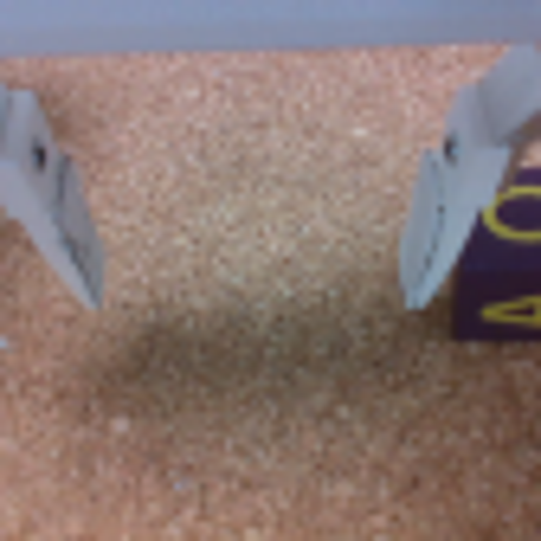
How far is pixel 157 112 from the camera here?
0.28m

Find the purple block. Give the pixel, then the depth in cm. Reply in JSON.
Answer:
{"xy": [505, 280], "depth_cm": 17.1}

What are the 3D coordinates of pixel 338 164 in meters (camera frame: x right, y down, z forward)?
(0.022, -0.039, 0.244)

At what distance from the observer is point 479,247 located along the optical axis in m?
0.17

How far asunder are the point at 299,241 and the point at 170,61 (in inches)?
4.88

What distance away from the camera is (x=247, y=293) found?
0.704 feet

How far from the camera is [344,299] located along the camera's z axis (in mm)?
208

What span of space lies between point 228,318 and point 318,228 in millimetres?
44

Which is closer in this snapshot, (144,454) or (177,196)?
(144,454)

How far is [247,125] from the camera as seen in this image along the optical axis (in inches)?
10.39

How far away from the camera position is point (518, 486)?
166 mm

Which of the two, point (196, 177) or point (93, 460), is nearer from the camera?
point (93, 460)

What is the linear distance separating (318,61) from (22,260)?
14.2 cm

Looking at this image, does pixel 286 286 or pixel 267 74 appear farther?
pixel 267 74

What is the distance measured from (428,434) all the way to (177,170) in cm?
13.5

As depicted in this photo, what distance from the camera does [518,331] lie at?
187 mm

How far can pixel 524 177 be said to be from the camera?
0.18 metres

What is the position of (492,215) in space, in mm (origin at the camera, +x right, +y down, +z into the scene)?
(56, -14, 176)
